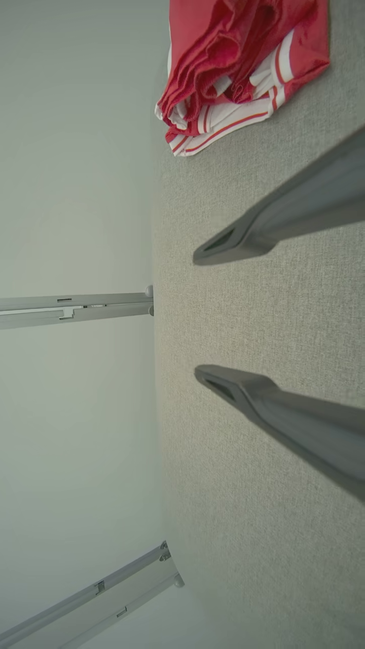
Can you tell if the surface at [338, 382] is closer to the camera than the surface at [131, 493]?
yes
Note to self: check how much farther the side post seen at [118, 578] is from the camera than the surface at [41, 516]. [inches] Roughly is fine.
approx. 6 in
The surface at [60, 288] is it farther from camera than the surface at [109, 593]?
no
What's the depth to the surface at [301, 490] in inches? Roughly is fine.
approx. 9 in
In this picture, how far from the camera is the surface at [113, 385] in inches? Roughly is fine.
approx. 31 in
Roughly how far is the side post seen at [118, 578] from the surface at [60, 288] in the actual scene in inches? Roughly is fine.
approx. 42 in
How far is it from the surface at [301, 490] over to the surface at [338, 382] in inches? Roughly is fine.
approx. 5 in
